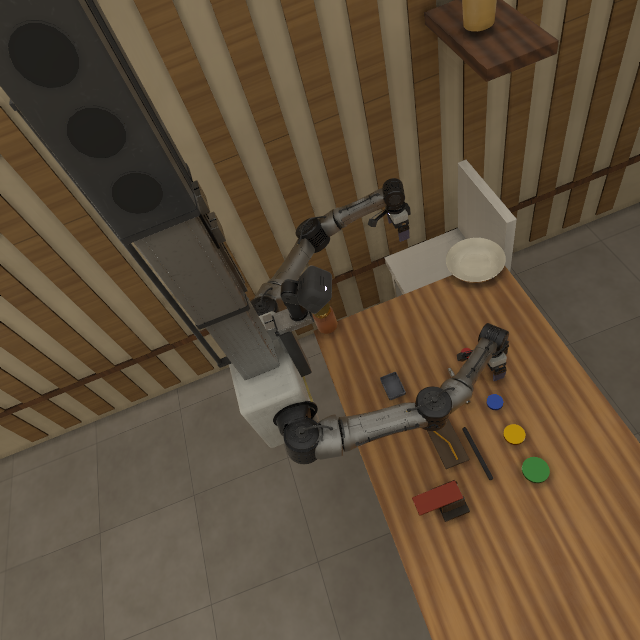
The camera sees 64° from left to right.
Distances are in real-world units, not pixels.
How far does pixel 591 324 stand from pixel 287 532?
1790 mm

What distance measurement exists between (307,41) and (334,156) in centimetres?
45.8

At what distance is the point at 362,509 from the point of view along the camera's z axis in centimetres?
229.0

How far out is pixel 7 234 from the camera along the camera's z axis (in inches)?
72.57

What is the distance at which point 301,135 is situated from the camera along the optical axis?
1913 mm

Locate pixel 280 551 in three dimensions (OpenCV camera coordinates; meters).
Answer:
(-0.176, 1.033, 2.269)

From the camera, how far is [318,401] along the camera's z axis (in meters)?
2.643

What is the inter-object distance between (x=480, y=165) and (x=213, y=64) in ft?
4.136

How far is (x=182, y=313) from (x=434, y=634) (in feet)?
3.504

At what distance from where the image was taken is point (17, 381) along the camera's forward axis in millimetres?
2438

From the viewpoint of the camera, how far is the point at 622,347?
2438 millimetres

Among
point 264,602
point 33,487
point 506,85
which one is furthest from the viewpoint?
point 33,487

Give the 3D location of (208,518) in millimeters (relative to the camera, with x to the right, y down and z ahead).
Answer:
(-532, 947, 2427)

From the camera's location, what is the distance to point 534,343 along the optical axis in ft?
5.739

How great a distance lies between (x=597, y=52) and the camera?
203.5 cm

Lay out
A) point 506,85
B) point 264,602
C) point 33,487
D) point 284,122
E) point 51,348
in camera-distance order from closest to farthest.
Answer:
point 284,122
point 506,85
point 264,602
point 51,348
point 33,487

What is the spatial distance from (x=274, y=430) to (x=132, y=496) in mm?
1476

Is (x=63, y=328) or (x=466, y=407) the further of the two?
(x=63, y=328)

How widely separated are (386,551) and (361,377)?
0.865 m

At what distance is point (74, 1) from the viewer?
24.94 inches

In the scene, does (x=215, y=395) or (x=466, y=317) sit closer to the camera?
(x=466, y=317)

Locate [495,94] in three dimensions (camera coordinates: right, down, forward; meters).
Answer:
(0.704, -0.904, 2.039)

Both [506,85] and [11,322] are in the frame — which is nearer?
[506,85]
